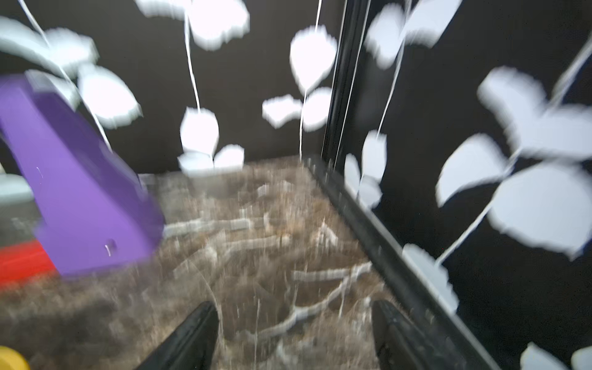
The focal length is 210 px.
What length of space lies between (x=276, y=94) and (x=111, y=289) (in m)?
0.400

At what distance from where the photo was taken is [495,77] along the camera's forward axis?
8.88 inches

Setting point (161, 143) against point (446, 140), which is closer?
point (446, 140)

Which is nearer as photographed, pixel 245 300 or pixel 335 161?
pixel 245 300

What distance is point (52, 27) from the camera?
28.7 cm

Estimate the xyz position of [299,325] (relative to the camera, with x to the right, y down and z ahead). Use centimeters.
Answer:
(0.8, 14.5, 23.8)

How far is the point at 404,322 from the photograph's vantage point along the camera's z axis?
7.6 centimetres

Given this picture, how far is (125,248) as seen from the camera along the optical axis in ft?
0.877

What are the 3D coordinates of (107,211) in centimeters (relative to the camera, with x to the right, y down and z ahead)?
(-21.2, 2.3, 23.7)

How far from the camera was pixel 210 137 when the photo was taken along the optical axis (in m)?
0.447

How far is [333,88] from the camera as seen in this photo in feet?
1.541

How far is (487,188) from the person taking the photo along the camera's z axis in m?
0.246

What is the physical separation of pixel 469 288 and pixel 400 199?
0.150 m

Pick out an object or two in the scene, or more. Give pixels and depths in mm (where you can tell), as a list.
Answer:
- purple wedge-shaped stand (83, 192): 219 mm
- small red block (22, 259)
- box (11, 358)

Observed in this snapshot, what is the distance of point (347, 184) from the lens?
523 mm

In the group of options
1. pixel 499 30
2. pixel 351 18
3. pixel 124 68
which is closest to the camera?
pixel 499 30

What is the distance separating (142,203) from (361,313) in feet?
1.039

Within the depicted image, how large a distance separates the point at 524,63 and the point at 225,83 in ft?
1.350
